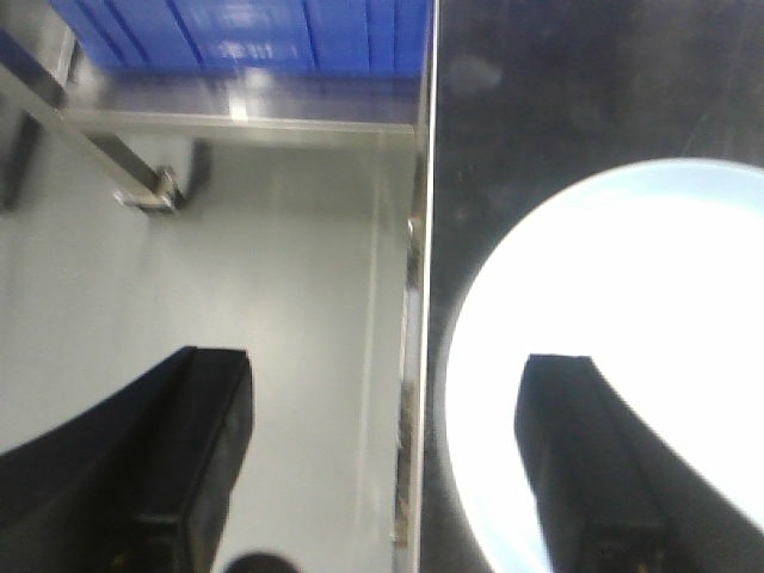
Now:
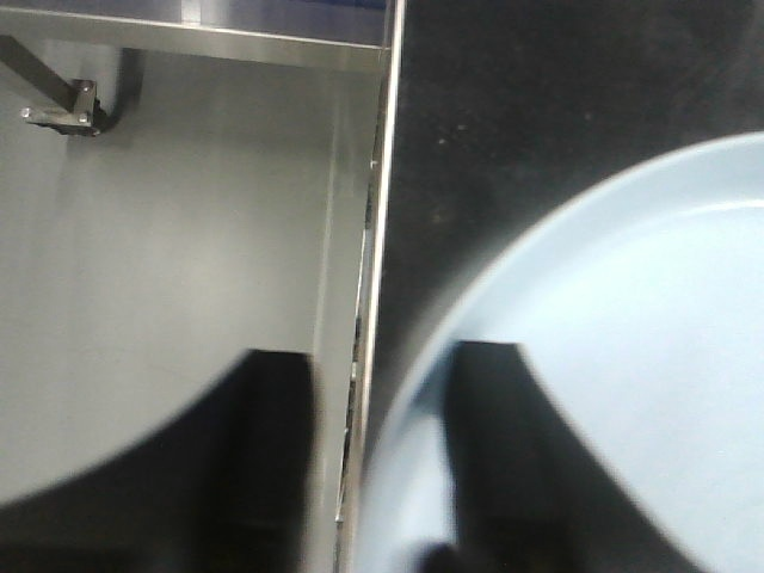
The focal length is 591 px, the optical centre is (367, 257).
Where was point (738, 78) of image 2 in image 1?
[611, 126]
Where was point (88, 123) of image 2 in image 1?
[168, 202]
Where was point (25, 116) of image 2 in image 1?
[117, 198]
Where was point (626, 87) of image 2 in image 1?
[546, 135]
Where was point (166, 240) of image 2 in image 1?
[231, 300]
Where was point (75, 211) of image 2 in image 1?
[155, 278]
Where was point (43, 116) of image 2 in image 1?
[131, 197]
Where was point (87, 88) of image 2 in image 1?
[168, 173]
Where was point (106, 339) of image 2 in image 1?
hidden
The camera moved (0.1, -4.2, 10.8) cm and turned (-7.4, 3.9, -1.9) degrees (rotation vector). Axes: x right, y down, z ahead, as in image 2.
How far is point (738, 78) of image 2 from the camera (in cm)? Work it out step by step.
Same point in image 1: (611, 126)
Lens distortion: small
Without the rotation = (611, 126) rotated by (7.4, -3.9, 1.9) degrees = (579, 55)
Shift in x = 579 - 738 = -159 px
Pixels from centre = 579 - 367 = 212 px
Depth = (focal length × move right - pixels from centre × move ahead) / shift = (591 × 0.1 - 212 × 10.8) / (-159) = (59.1 - 2289.6) / (-159) = -2230.5 / (-159) = 14.0 cm
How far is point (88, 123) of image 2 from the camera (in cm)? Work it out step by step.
Same point in image 1: (168, 202)
Lens distortion: small
Without the rotation = (168, 202) rotated by (7.4, -3.9, 1.9) degrees = (120, 113)
Shift in x = 120 - 88 = 32 px
Pixels from centre = 120 - 367 = -247 px
Depth = (focal length × move right - pixels from centre × move ahead) / shift = (591 × 0.1 - (-247) × 10.8) / 32 = (59.1 - (-2667.6)) / 32 = 2726.7 / 32 = 85.2 cm
